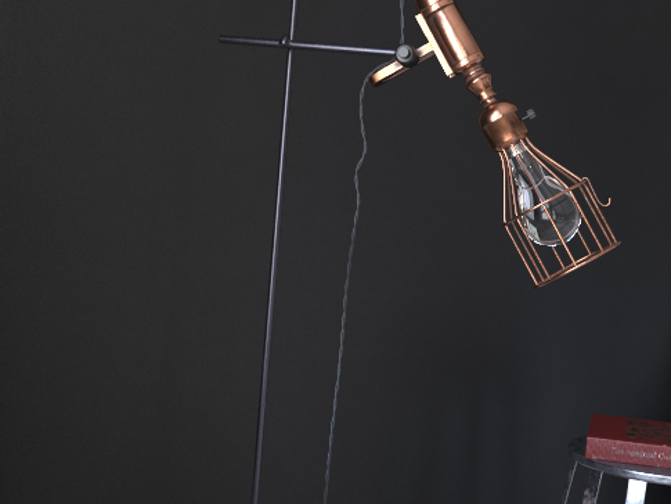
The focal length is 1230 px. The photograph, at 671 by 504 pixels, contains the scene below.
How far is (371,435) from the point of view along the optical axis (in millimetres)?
2974

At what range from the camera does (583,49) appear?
9.97ft

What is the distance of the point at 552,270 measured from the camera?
3.07m

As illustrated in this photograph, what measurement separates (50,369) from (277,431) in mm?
536

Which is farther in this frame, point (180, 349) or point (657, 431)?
point (180, 349)

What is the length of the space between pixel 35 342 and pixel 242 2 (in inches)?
34.8

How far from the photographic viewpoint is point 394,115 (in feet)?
9.58

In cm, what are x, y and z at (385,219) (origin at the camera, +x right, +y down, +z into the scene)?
(12, -8, 294)

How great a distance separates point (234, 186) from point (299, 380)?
1.58 ft

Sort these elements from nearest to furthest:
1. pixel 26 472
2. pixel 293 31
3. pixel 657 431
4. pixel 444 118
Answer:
pixel 293 31 < pixel 657 431 < pixel 26 472 < pixel 444 118

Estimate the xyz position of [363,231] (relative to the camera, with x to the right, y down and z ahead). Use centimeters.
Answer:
(7, -5, 292)

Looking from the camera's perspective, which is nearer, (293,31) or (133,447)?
(293,31)

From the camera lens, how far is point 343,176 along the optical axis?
9.51ft

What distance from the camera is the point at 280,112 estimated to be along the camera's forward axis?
2.85 m

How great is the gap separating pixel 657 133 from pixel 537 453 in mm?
880

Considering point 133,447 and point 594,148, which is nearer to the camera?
point 133,447

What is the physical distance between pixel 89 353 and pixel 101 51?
26.1 inches

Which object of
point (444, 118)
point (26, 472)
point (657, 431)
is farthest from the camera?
point (444, 118)

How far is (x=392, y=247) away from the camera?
2946 millimetres

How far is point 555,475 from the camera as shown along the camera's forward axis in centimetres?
312

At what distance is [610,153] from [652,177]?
139mm

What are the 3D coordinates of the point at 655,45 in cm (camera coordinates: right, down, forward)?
(82, -53, 309)

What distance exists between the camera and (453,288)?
300 cm
